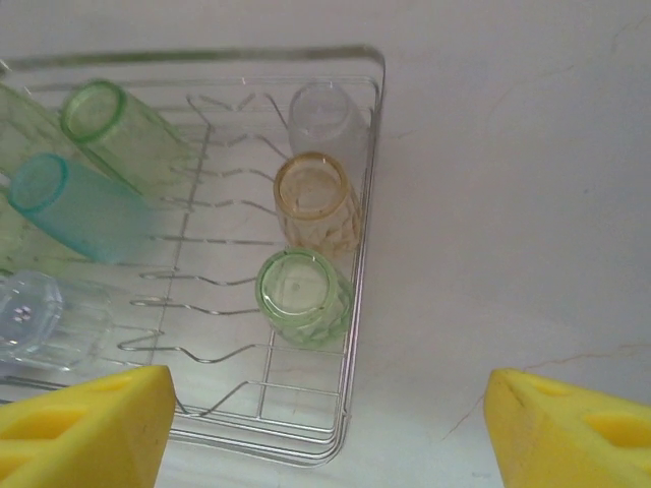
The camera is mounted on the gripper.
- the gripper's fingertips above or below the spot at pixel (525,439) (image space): Above.
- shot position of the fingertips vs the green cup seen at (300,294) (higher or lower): Lower.
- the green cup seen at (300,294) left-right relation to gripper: Left.
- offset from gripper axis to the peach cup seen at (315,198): Left by 1 cm / down by 3 cm.
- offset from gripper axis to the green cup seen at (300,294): Left by 2 cm / down by 8 cm.
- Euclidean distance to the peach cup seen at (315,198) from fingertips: 21 cm.
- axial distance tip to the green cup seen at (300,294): 15 cm.
